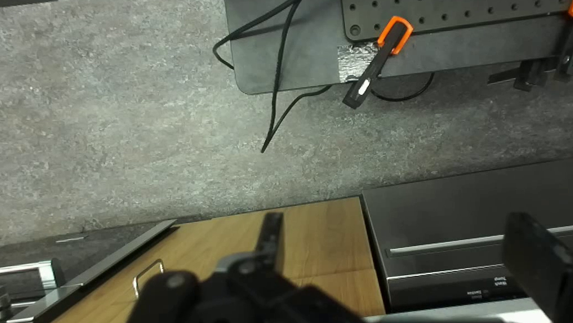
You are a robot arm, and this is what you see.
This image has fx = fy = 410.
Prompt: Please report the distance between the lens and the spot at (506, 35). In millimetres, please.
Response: Roughly 462 millimetres

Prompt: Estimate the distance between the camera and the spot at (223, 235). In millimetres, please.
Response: Roughly 1053 millimetres

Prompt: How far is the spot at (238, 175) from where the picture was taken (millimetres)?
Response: Roughly 1365 millimetres

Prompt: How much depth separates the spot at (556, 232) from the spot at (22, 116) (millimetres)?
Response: Roughly 924 millimetres

